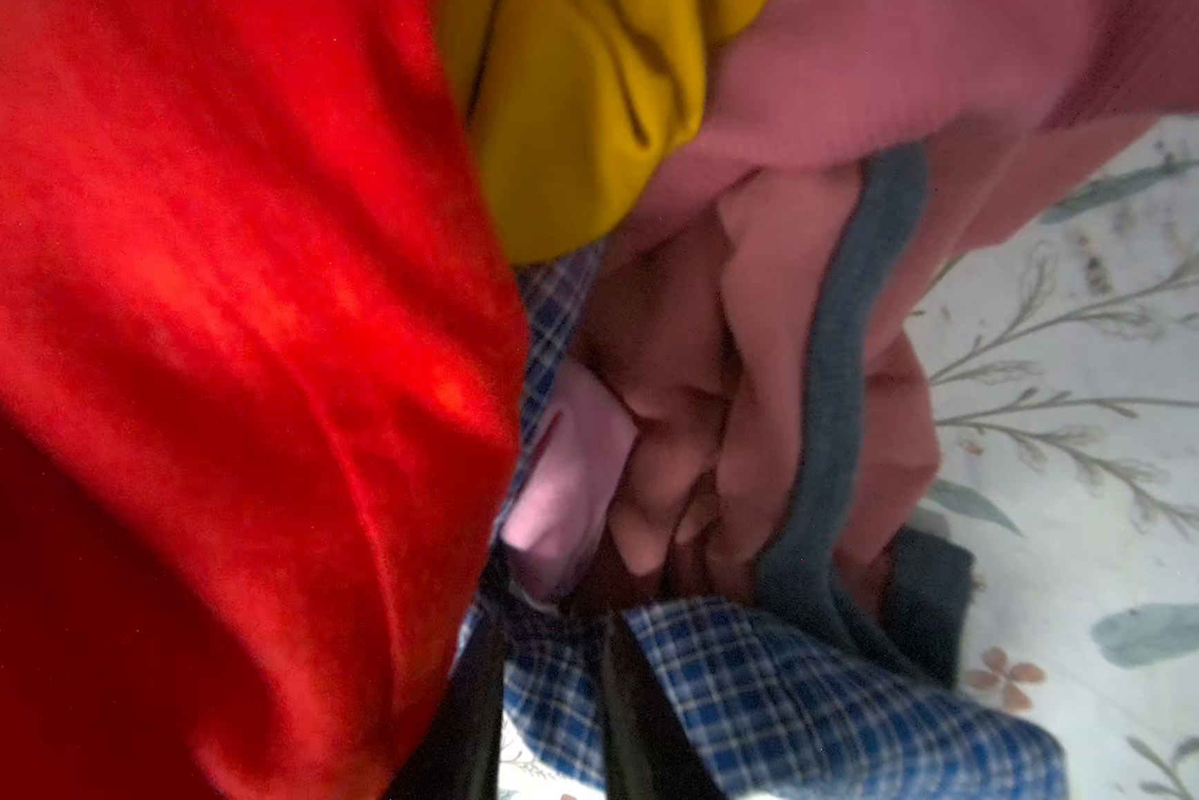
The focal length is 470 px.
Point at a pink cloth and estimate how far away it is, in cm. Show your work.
Position in the image: (556, 520)
Endpoints: (529, 594), (604, 386)
Size in the image = sqrt((604 - 529)^2 + (594 - 386)^2) = 221 px
True size: about 5.3 cm
Depth = focal length * true size / size in the image = 470 * 5.3 / 221 = 11.3 cm
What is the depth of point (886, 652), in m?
0.11
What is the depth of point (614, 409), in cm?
10.8
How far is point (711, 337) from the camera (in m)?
0.09
